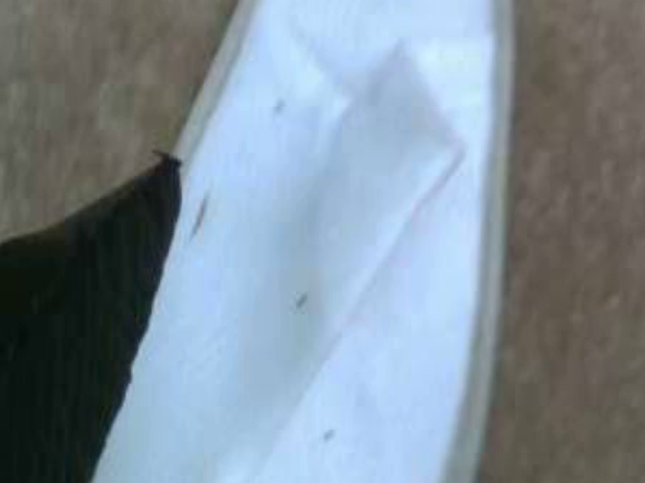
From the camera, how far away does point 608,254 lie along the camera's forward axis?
9.60 inches

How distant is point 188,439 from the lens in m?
0.221

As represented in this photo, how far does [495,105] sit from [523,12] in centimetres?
4.0

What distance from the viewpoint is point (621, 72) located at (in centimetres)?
25.7

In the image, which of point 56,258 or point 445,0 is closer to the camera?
point 56,258

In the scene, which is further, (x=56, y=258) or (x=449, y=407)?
(x=449, y=407)

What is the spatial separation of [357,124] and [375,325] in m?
0.051

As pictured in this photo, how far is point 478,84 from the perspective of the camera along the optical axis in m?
0.239

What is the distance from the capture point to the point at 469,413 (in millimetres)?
225

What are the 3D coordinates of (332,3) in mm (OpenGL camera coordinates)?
(4, 63, -244)

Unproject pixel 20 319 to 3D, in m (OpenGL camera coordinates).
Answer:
(-0.034, -0.006, -0.085)

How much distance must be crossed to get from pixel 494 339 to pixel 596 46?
0.098 meters

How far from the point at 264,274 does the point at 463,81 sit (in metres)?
0.084

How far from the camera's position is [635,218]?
246 millimetres

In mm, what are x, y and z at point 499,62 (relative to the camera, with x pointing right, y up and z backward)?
(64, 49, -245)

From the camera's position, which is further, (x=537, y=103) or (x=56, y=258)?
(x=537, y=103)

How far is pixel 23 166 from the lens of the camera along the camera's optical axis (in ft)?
0.776

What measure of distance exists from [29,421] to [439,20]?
0.627ft

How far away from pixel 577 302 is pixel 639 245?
30 mm

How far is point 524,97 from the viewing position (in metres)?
0.254

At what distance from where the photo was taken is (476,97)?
0.238m
